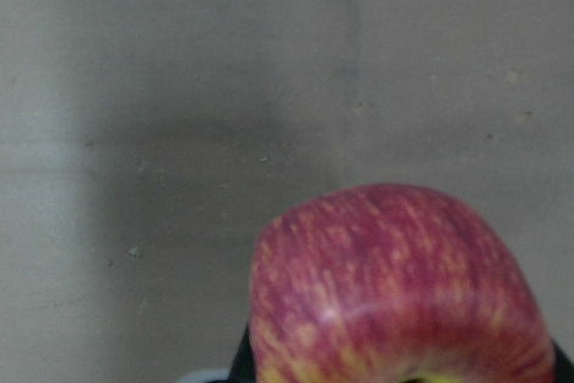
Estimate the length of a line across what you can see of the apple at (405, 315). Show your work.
Actual span ≈ 6.4 cm
Opposite edges: (250, 315), (540, 315)
Apparent span = 540 - 250 = 290 px
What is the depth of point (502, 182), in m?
0.180
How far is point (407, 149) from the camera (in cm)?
17.9
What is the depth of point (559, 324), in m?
0.189
